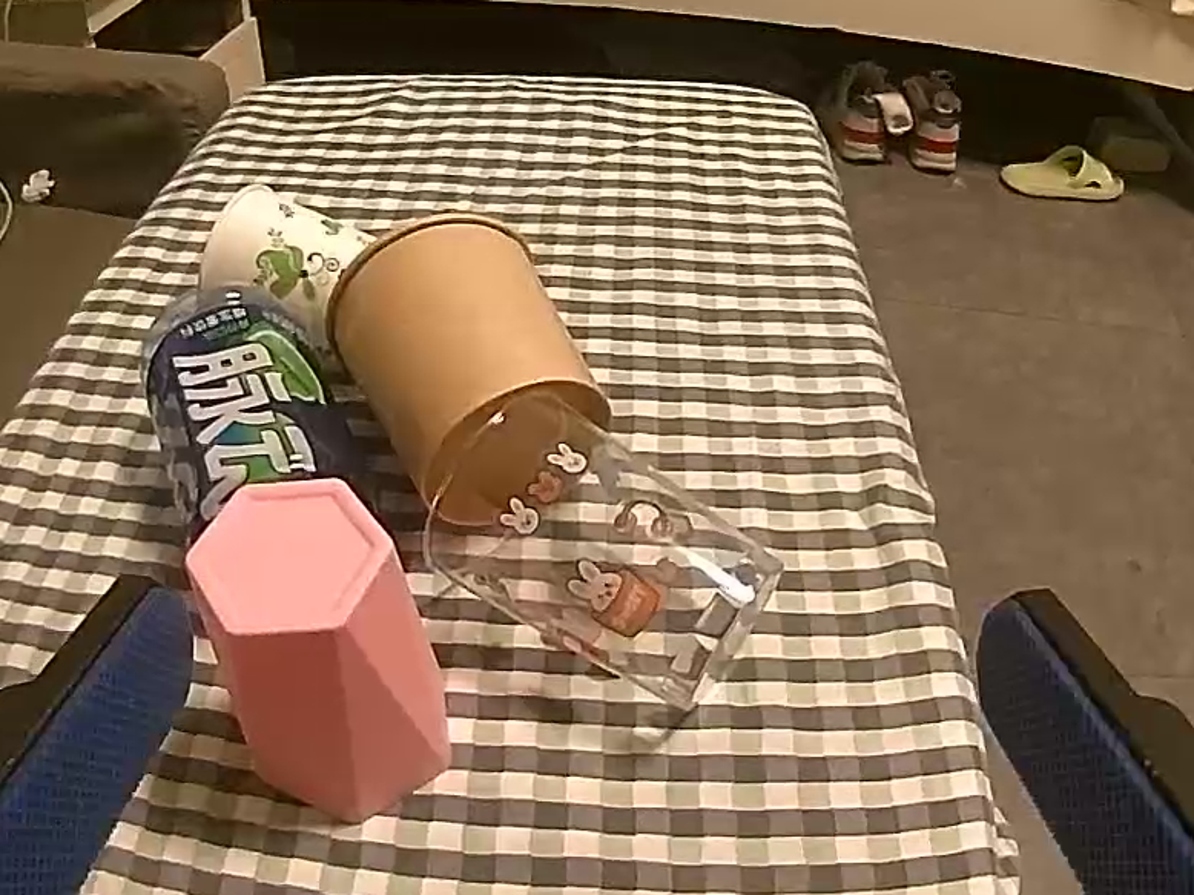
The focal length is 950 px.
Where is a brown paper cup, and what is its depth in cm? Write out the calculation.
Location: (439, 320)
Opposite edges: (375, 412), (553, 306)
Size in pixels = sqrt((553 - 375)^2 + (412 - 306)^2) = 207 px
Physical size ≈ 7.2 cm
Distance from the camera = focal length * physical size / size in pixels = 950 * 7.2 / 207 = 33.0 cm
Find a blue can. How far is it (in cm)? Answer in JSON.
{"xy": [235, 383], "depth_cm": 30.4}
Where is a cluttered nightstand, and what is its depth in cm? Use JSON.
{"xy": [184, 8], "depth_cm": 133.9}
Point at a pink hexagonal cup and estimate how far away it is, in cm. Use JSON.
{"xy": [303, 597], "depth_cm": 20.7}
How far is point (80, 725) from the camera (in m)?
0.08
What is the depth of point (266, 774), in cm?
25.0
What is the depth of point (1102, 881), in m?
0.07
